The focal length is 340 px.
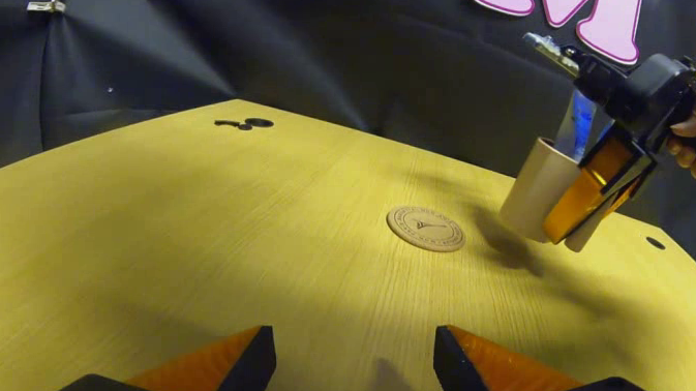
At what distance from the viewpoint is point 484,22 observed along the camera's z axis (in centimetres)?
46.6

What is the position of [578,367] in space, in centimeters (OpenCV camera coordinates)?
(17.6, 15.4, 17.6)

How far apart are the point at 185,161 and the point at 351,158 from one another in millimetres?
246

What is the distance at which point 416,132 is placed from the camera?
63.6 centimetres

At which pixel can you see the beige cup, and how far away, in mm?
(534, 175), 280 mm

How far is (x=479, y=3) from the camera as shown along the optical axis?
44.7 cm

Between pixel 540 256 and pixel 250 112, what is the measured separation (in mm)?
567

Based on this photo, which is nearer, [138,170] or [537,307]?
[537,307]

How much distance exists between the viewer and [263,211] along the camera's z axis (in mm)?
306

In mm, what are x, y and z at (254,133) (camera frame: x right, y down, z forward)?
(-149, -110, 504)

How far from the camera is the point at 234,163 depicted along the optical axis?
1.270 ft

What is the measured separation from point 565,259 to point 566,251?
30 mm

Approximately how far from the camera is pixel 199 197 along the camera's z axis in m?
0.299

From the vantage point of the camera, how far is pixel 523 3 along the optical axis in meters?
0.422

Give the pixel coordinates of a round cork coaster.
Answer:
[427,228]

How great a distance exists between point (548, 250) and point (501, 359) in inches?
12.42

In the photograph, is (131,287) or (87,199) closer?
(131,287)

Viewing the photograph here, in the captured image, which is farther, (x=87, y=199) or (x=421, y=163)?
(x=421, y=163)

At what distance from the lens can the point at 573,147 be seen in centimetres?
26.8
